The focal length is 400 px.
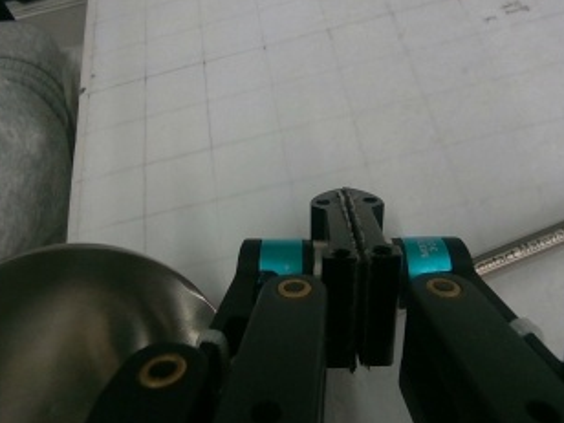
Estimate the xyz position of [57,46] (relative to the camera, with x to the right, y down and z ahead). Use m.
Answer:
(-0.150, -0.110, 0.272)

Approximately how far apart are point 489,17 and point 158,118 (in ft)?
0.397

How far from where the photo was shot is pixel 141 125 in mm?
147

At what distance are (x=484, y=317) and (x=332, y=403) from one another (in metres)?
0.052

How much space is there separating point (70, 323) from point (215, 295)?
3.9 cm

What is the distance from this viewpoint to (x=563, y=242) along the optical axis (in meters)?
0.098

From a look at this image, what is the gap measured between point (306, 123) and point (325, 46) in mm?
34

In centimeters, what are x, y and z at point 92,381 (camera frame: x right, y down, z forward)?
(-4.5, 4.1, 9.7)

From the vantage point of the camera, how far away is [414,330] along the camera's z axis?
66 mm

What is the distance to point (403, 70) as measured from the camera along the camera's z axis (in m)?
0.132

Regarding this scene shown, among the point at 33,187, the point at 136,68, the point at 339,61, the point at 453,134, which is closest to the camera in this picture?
the point at 453,134

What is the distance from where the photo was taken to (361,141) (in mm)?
124

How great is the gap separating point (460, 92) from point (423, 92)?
1.1cm

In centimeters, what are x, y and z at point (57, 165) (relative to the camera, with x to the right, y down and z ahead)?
(-11.0, -2.3, 20.1)

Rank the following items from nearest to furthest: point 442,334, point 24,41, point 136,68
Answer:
point 442,334, point 136,68, point 24,41

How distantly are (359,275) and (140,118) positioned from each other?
110 millimetres

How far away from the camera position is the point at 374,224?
0.082 meters

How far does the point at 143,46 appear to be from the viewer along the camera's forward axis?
0.164 m

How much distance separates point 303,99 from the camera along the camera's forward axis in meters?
0.136

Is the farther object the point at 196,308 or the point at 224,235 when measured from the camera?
the point at 224,235

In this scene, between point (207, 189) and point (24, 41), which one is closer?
point (207, 189)

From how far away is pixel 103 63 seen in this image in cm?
16.5

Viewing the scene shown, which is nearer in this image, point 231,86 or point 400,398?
point 400,398
